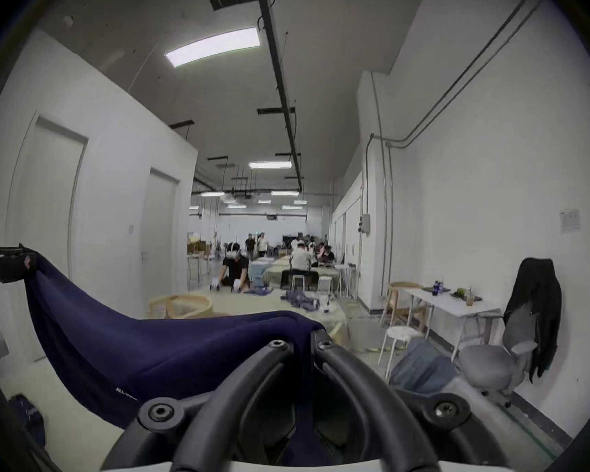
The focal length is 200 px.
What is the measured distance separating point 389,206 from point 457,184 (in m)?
1.467

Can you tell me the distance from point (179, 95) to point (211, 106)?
1071 millimetres

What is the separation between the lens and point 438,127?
75.09 inches

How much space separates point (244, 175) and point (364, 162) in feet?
19.260

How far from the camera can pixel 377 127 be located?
3279 mm

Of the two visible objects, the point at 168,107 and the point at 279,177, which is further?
the point at 279,177

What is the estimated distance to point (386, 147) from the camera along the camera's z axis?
10.506 feet

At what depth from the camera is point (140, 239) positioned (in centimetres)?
236.9

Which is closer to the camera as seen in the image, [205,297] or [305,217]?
[205,297]

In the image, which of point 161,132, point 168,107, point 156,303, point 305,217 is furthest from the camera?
point 305,217

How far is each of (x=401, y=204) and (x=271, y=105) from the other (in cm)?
449.4

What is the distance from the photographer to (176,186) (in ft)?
10.676

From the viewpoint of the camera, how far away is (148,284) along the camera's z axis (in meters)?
2.516

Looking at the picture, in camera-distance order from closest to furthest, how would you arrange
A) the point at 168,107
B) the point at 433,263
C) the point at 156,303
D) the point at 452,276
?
the point at 156,303
the point at 452,276
the point at 433,263
the point at 168,107

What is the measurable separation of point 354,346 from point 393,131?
382.3cm

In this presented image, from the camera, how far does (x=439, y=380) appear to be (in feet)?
1.209

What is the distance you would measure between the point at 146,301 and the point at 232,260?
161.6cm

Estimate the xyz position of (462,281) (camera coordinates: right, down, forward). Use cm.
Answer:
(183.6, 47.2, 158.1)

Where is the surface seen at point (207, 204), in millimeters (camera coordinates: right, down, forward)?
(-3662, -1364, 7644)

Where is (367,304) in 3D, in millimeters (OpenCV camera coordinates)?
(1309, 1232, 3238)

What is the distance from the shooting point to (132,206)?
2153 millimetres

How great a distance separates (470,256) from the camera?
1.498 meters

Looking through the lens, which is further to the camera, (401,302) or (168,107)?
(168,107)
